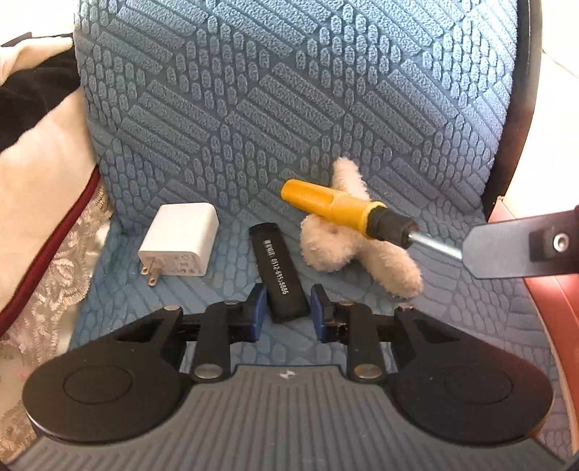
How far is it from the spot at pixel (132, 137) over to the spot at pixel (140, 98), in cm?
Roughly 3.2 cm in a straight line.
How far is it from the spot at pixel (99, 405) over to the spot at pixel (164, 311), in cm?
Roughly 4.9 cm in a straight line.
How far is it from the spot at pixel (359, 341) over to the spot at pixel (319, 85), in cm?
Roughly 16.3 cm in a straight line.
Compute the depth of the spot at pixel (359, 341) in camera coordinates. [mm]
It's roughly 74 mm from the lens.
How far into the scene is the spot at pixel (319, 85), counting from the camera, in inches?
6.6 in.
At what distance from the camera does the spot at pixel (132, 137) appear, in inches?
6.8 in from the camera.
